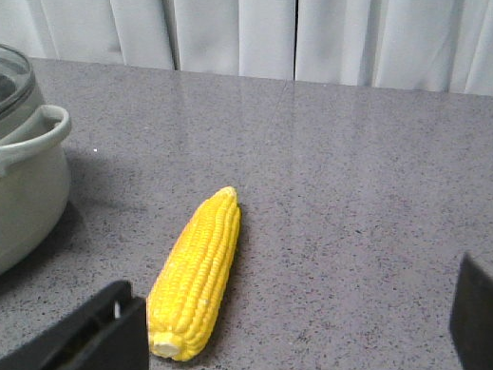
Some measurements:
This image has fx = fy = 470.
Operator: I need to center on the corn. Shift left or right?
Robot: Left, no doubt.
Operator: 8.2 cm forward along the gripper axis — would that still leave it short of the corn?
Robot: Yep.
Operator: How far is the fingertip position from the pot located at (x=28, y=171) (centimetres)?
Robot: Estimated at 32.1 cm.
